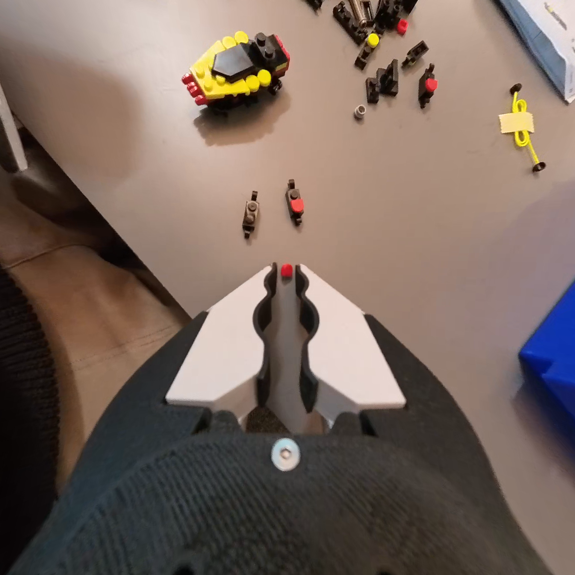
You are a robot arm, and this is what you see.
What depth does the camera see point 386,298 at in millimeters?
Approximately 173 millimetres.
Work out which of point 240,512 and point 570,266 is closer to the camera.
Point 240,512.
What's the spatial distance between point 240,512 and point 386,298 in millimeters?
Approximately 156 millimetres.
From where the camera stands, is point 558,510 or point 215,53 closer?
Point 215,53.
